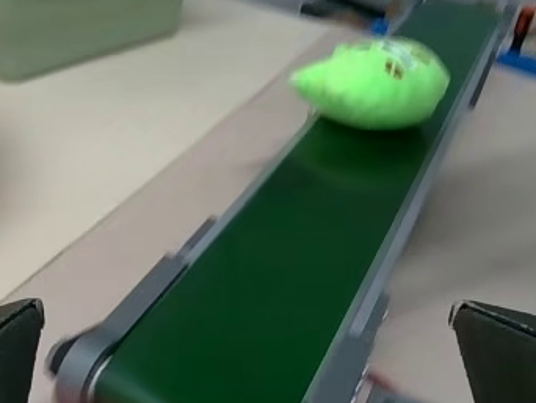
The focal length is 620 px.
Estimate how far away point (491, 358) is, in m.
0.092
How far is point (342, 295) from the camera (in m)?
0.294
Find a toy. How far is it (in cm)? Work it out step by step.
Pixel: (375, 79)
Endpoints: (290, 83), (449, 83)
Apparent size = 449 − 290 = 159 px
Physical size ≈ 10.6 cm
Distance from the camera = focal length × physical size / apparent size = 620 × 10.6 / 159 = 41.3 cm
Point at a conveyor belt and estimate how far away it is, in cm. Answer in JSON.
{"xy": [289, 298], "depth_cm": 29.0}
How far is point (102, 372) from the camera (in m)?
0.252
